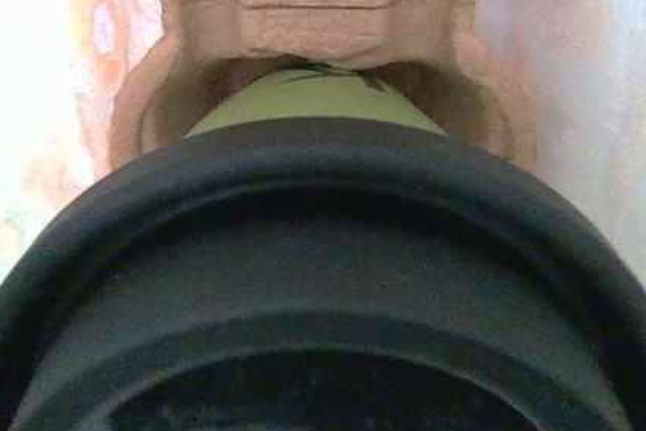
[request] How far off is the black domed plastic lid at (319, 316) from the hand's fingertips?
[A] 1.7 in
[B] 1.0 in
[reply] A
